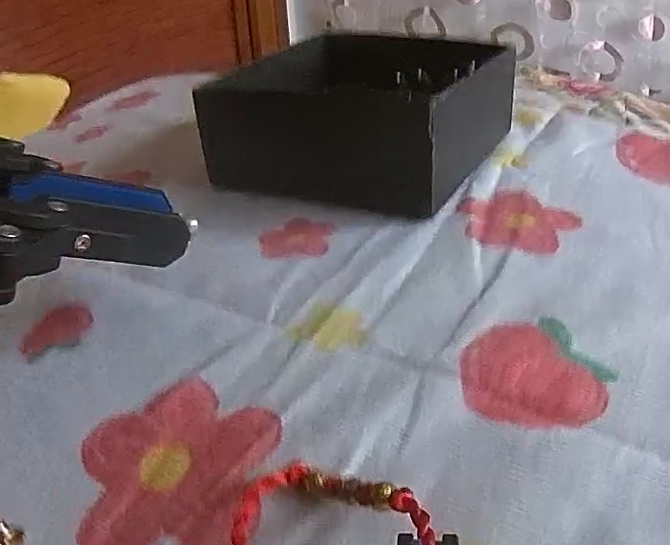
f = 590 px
Prompt: distance from camera to the surface at <505, 98>? Answer in a sentence.
Response: The distance between the lens and the surface at <505, 98> is 0.312 m.

Prompt: Estimate the distance that separates the surface at <230, 338> and the surface at <272, 106>. Answer in a sentence.
Response: Measured in 3D, the distance from the surface at <230, 338> to the surface at <272, 106> is 0.114 m.

Prompt: Please tell me the depth of the surface at <178, 310> as seen from the camera. Answer in a sentence.
Response: From the look of it, the surface at <178, 310> is 0.227 m from the camera.

Prompt: what is distance of the surface at <392, 544> to the camera
Answer in a sentence.
Response: The distance between the lens and the surface at <392, 544> is 0.135 m.

